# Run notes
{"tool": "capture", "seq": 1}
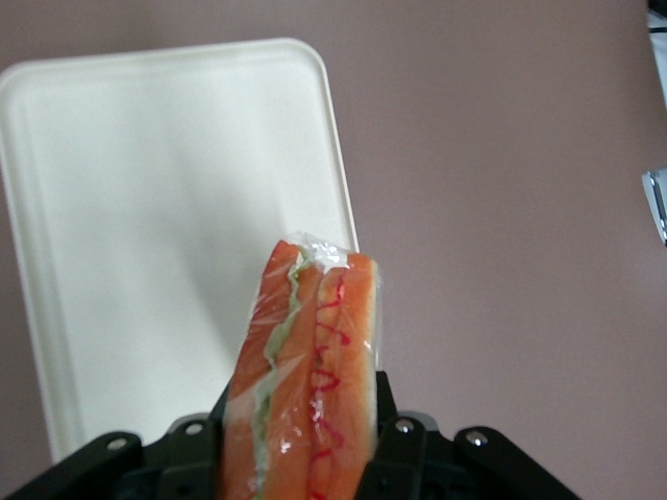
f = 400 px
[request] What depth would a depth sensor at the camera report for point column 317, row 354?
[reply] Roughly 0.134 m
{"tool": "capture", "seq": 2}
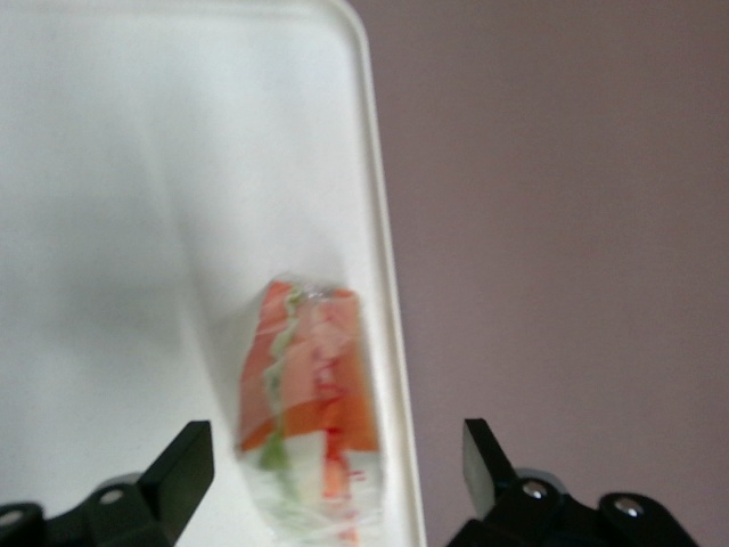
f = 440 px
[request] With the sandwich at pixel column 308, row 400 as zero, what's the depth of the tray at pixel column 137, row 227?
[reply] Roughly 0.030 m
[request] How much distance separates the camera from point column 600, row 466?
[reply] Roughly 0.288 m
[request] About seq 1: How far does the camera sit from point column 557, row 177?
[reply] Roughly 0.394 m
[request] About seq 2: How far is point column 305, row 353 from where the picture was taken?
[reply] Roughly 0.199 m
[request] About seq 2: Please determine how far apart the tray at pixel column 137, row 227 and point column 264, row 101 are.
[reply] Roughly 0.093 m
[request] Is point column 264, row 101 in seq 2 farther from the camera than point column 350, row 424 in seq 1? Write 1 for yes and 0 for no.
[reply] 1
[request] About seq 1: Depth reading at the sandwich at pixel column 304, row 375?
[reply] Roughly 0.127 m
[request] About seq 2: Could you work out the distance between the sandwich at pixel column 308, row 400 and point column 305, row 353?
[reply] Roughly 0.022 m
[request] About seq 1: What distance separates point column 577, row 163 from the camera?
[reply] Roughly 0.398 m
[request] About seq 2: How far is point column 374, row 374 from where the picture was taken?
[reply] Roughly 0.246 m
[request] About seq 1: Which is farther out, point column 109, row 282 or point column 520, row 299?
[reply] Point column 520, row 299
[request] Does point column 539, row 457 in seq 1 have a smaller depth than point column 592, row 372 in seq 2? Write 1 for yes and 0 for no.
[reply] 0
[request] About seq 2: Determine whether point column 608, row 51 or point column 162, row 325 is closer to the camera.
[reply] Point column 162, row 325
